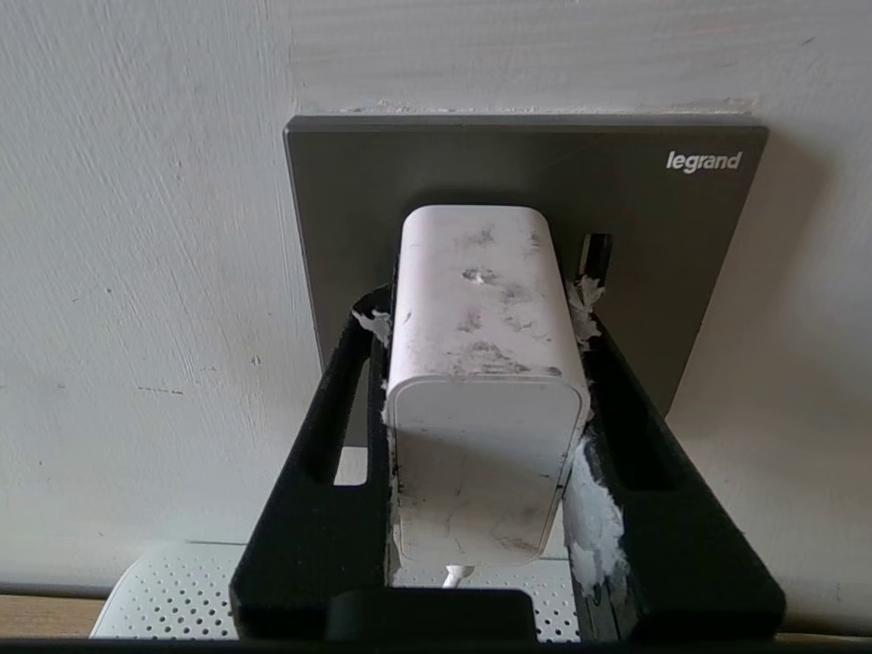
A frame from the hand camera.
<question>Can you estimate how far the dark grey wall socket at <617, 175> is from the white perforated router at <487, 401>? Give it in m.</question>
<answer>0.052</answer>
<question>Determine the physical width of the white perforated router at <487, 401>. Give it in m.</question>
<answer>0.029</answer>
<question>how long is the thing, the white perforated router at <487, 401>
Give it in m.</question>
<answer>0.067</answer>
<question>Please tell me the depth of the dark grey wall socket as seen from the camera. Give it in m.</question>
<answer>0.108</answer>
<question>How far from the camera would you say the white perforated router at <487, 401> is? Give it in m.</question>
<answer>0.087</answer>
